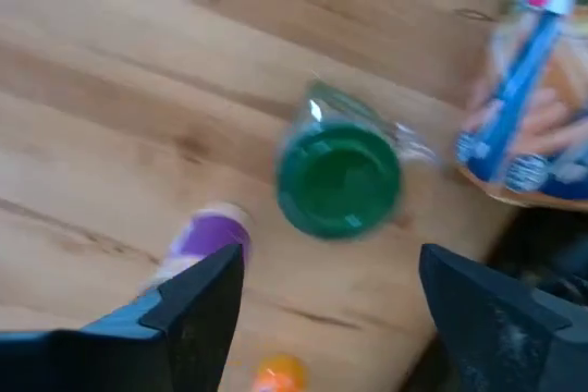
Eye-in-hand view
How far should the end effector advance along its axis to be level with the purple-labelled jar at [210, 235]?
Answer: The gripper's remaining advance to be level with the purple-labelled jar at [210, 235] is 86 mm.
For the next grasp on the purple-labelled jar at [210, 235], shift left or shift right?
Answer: With the gripper as reference, the purple-labelled jar at [210, 235] sits to the left.
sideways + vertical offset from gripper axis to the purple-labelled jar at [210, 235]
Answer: The sideways and vertical offset from the gripper's axis to the purple-labelled jar at [210, 235] is 62 mm left and 36 mm down.
